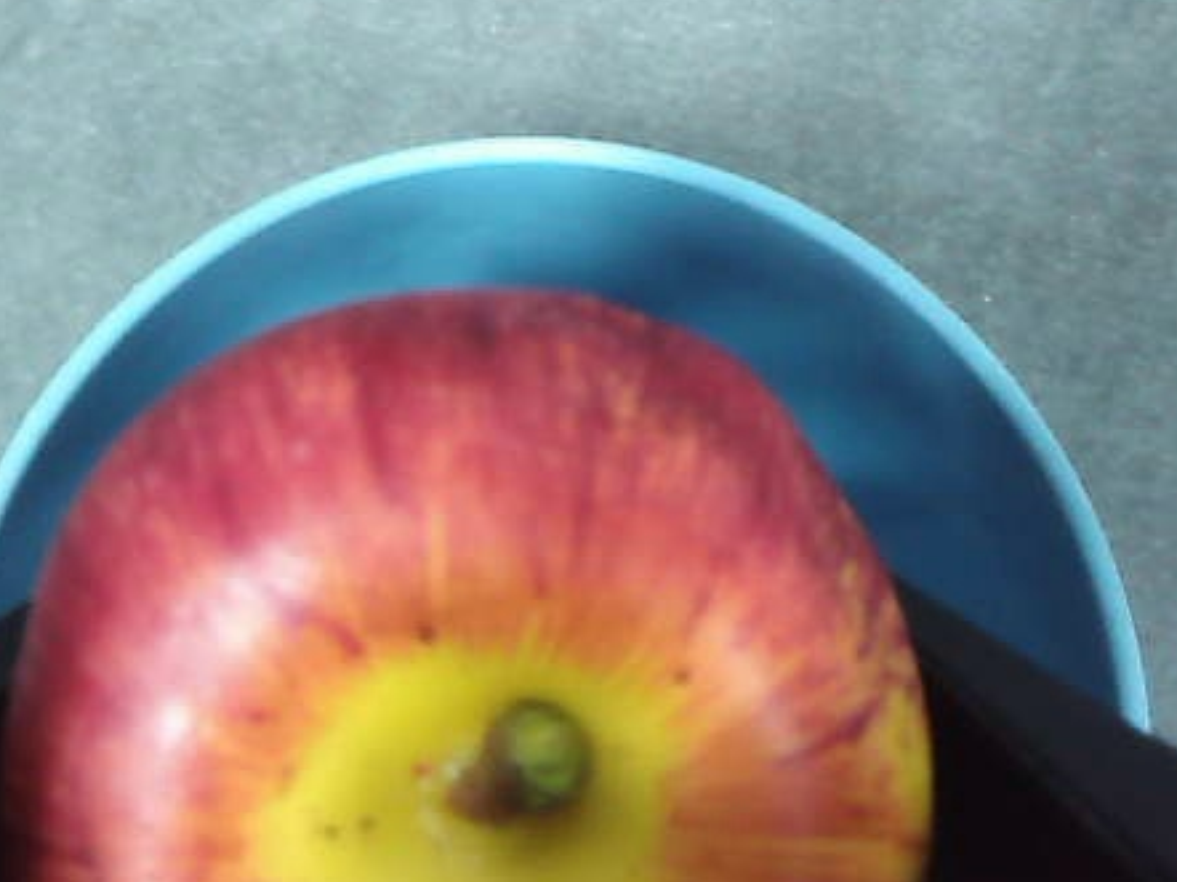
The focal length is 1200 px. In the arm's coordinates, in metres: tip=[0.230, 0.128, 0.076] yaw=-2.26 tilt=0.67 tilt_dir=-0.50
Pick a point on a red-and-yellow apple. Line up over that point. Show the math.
Red-and-yellow apple: pixel (480, 598)
Going straight down, the gripper lands at: (483, 586)
Gap right in the image: about 0.006 m
Gap up in the image: about -0.003 m
Image right, in the arm's axes = (cos(yaw), sin(yaw)) = (cos(-2.26), sin(-2.26)) = (-0.636, -0.772)
Image up, in the arm's axes = (-sin(yaw), cos(yaw)) = (0.772, -0.636)
Move = gap right * image right + gap up * image up = 0.006 * (-0.636, -0.772) + (-0.003) * (0.772, -0.636) = (-0.006, -0.003) m
Goal = tip + move = (0.230, 0.128) + (-0.006, -0.003) = (0.224, 0.125) m
Length of the move = sqrt((-0.006)^2 + (-0.003)^2) = 0.007 m
Already lined up (within 0.02 m)? 0.007 < 0.02, so yes
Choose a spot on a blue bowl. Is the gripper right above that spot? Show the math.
Blue bowl: pixel (664, 233)
Going straight down, the gripper lands at: (483, 586)
Gap right in the image: about 0.020 m
Gap up in the image: about 0.041 m
Image right, in the arm's axes = (cos(yaw), sin(yaw)) = (cos(-2.26), sin(-2.26)) = (-0.636, -0.772)
Image up, in the arm's axes = (-sin(yaw), cos(yaw)) = (0.772, -0.636)
Move = gap right * image right + gap up * image up = 0.020 * (-0.636, -0.772) + 0.041 * (0.772, -0.636) = (0.019, -0.042) m
Goal = tip + move = (0.230, 0.128) + (0.019, -0.042) = (0.249, 0.086) m
Length of the move = sqrt(0.019^2 + (-0.042)^2) = 0.046 m
Lined up (within 0.02 m)? 0.046 >= 0.02, so no
